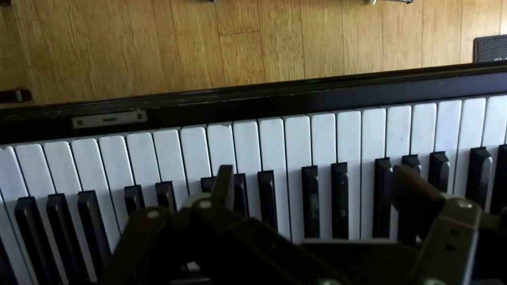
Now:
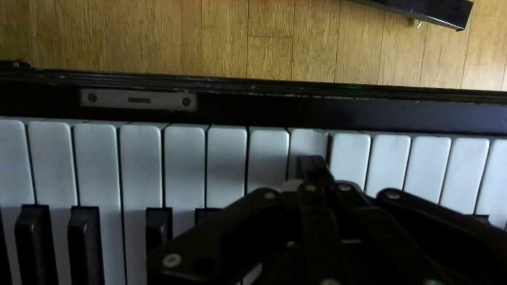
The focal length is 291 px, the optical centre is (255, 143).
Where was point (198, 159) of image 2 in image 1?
[151, 152]
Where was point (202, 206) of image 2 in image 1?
[159, 181]
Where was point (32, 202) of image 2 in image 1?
[54, 192]
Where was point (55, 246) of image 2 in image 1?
[72, 218]
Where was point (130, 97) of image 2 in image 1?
[104, 118]
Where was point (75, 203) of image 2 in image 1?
[80, 190]
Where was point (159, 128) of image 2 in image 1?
[123, 136]
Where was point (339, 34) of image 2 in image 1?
[302, 21]
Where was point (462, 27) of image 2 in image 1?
[411, 1]
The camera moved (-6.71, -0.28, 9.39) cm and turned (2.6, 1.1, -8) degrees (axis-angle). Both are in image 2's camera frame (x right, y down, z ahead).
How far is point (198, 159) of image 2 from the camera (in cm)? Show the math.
Same point in image 1: (151, 152)
Lens distortion: small
With the camera's turn undone = (151, 152) rotated by (-2.6, -1.1, 8) degrees = (143, 150)
Shift in x = 143 - 198 = -55 px
Pixels from centre = 143 - 255 = -112 px
Depth = (focal length * move right - pixels from centre * move ahead) / shift = (291 * (-6.71) - (-112) * 9.39) / (-55) = (-1952.61 - (-1051.68)) / (-55) = -900.93 / (-55) = 16.4 cm
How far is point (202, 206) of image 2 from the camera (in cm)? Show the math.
Same point in image 1: (159, 181)
Lens distortion: small
With the camera's turn undone = (159, 181) rotated by (-2.6, -1.1, 8) degrees = (147, 180)
Shift in x = 147 - 202 = -55 px
Pixels from centre = 147 - 255 = -108 px
Depth = (focal length * move right - pixels from centre * move ahead) / shift = (291 * (-6.71) - (-108) * 9.39) / (-55) = (-1952.61 - (-1014.12)) / (-55) = -938.49 / (-55) = 17.1 cm
